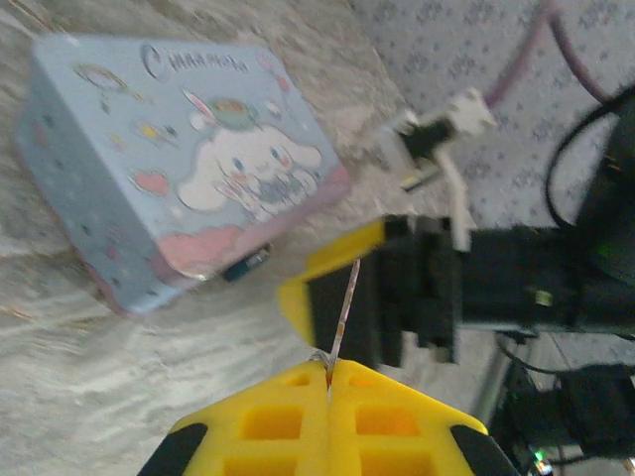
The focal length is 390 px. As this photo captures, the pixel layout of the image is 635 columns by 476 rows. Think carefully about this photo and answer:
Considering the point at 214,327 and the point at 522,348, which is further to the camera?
the point at 522,348

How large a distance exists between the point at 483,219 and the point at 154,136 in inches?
26.79

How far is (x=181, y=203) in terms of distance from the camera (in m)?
0.183

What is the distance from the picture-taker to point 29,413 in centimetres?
17.2

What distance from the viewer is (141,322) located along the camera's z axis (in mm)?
222

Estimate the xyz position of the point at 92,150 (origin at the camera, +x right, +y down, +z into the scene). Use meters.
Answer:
(-0.099, -0.038, 0.167)

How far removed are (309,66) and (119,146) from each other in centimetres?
37.5

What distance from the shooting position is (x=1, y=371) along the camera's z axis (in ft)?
0.562

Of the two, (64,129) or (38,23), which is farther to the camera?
(38,23)

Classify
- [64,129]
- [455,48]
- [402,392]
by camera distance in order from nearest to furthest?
[402,392] < [64,129] < [455,48]

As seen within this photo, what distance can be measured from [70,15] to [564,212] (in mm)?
724

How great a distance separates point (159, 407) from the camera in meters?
0.210

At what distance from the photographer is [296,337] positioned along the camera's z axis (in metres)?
0.297

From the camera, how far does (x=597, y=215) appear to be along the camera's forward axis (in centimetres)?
15.4

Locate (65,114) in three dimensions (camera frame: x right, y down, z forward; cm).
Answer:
(-11.1, -5.4, 16.7)

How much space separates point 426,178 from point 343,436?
0.506 ft

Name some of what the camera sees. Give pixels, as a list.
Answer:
- padlock (245, 266)
- key (344, 307)

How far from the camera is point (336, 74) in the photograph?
0.542m
